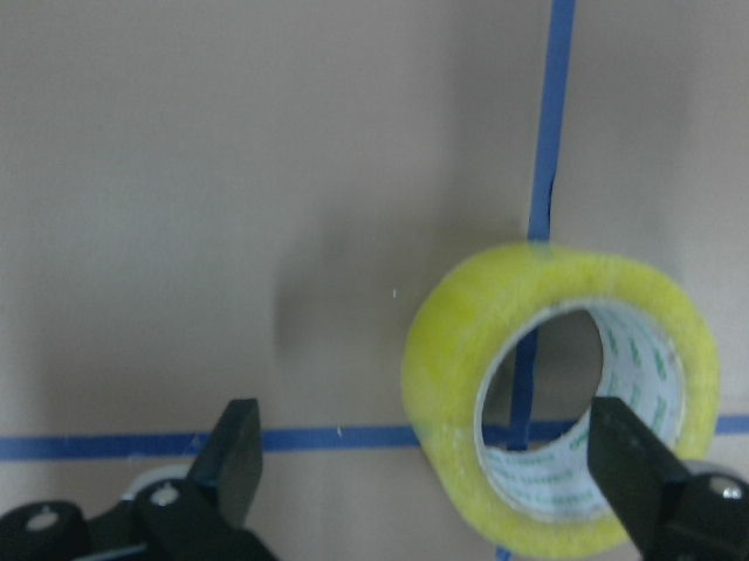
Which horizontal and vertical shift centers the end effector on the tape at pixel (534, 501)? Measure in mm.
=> right 44 millimeters, down 53 millimeters
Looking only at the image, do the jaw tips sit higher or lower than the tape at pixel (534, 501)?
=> higher
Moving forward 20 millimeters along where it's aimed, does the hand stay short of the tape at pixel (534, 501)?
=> yes
